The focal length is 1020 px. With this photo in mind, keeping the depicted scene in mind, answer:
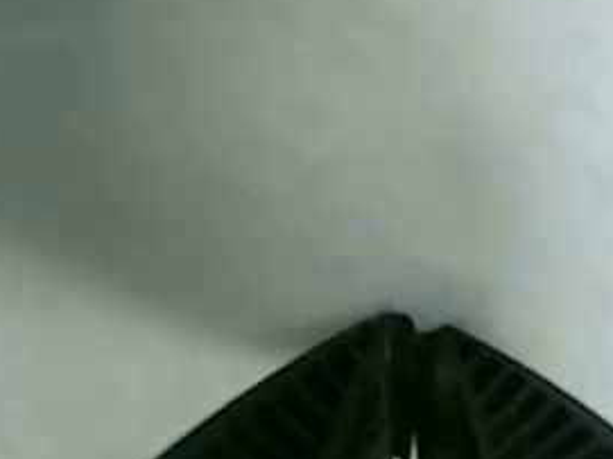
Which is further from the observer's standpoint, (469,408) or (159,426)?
(159,426)

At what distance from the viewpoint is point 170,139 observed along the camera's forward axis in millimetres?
138

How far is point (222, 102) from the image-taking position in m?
0.134

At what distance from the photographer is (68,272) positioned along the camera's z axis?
0.504ft

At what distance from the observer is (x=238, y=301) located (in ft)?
0.499

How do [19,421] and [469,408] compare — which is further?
[19,421]

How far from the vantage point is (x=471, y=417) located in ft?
0.374

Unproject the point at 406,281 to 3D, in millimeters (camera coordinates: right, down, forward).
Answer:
(14, 7, 146)

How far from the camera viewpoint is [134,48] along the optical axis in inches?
5.24

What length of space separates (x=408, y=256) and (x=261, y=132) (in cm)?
2.7

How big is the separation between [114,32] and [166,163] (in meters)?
0.019

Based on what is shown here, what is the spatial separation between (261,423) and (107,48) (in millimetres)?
53

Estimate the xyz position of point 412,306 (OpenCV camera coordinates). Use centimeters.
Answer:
(1.5, 1.1, 14.9)

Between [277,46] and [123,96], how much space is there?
22 millimetres

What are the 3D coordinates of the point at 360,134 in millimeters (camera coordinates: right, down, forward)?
(7, -12, 135)

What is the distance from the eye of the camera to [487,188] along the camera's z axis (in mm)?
137

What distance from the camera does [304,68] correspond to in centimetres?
13.1

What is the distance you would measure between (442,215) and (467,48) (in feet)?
0.080

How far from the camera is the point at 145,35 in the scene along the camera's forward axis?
0.132 metres

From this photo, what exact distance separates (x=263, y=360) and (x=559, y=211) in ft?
0.164
